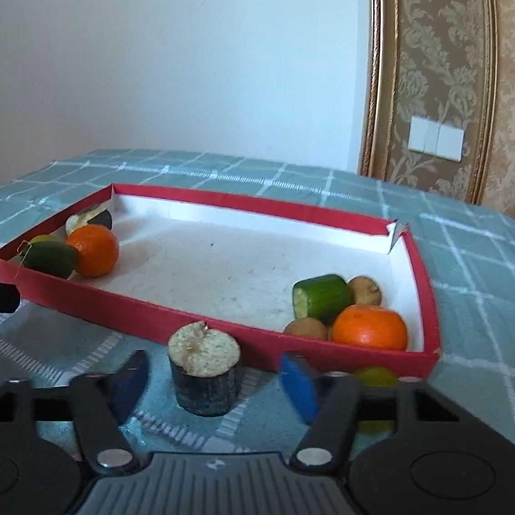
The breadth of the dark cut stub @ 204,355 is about 0.030 m.
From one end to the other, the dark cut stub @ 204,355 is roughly 0.047 m.
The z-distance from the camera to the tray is 0.290 m.
